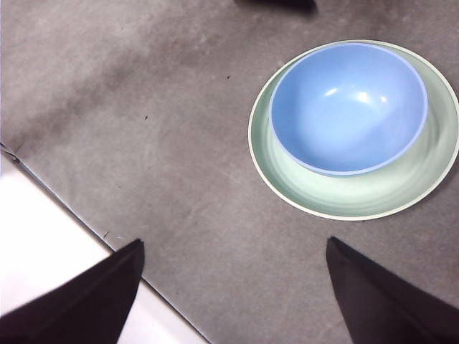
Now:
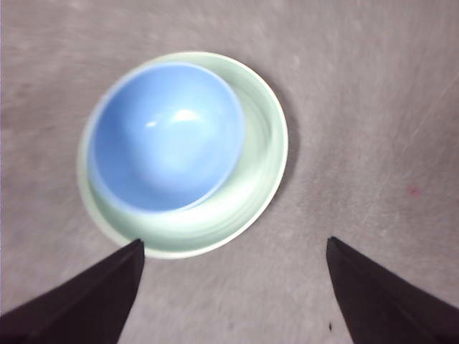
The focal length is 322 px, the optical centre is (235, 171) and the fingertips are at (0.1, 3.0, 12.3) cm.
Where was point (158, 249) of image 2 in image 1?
[292, 200]
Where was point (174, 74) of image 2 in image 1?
[367, 56]
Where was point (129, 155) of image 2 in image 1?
[295, 114]
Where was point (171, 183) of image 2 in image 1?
[323, 151]
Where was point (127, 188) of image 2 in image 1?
[287, 139]
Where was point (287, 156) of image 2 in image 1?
[452, 164]
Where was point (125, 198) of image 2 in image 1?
[285, 144]
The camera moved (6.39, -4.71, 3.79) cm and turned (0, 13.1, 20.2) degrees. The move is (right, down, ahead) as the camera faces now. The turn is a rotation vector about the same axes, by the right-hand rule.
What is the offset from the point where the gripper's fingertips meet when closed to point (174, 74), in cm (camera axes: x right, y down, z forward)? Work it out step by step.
Match in image 1: (367, 56)
Lens distortion: small
Corrected for the turn = (367, 56) rotated by (0, -13.1, -20.2) degrees = (244, 37)
Parallax in x = 244 - 174 = 70 px
Pixels from centre = 244 - 235 = 9 px
Depth = (focal length * move right - pixels from centre * move ahead) / parallax = (322 * 6.39 - 9 * 3.79) / 70 = (2057.58 - 34.11) / 70 = 2023.47 / 70 = 28.9 cm
Right of the camera = (x - centre x) * depth / focal length = (174 - 235) * 28.9 / 322 = -5.5 cm
Down from the camera = (y - centre y) * depth / focal length = (74 - 171) * 28.9 / 322 = -8.7 cm
From the fingertips = (right, down, depth) - fingertips = (-5.5, -8.7, 28.9) - (0.1, 3.0, 12.3) = (-5.6, -11.7, 16.6) cm
Between the fingers? no
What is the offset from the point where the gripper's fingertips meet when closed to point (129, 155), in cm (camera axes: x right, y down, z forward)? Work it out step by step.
Match in image 1: (295, 114)
Lens distortion: small
Corrected for the turn = (295, 114) rotated by (0, -13.1, -20.2) degrees = (199, 110)
Parallax in x = 199 - 129 = 70 px
Pixels from centre = 199 - 235 = -36 px
Depth = (focal length * move right - pixels from centre * move ahead) / parallax = (322 * 6.39 - (-36) * 3.79) / 70 = (2057.58 - (-136.44)) / 70 = 2194.02 / 70 = 31.3 cm
Right of the camera = (x - centre x) * depth / focal length = (129 - 235) * 31.3 / 322 = -10.3 cm
Down from the camera = (y - centre y) * depth / focal length = (155 - 171) * 31.3 / 322 = -1.6 cm
From the fingertips = (right, down, depth) - fingertips = (-10.3, -1.6, 31.3) - (0.1, 3.0, 12.3) = (-10.4, -4.6, 19.0) cm
Between the fingers? no
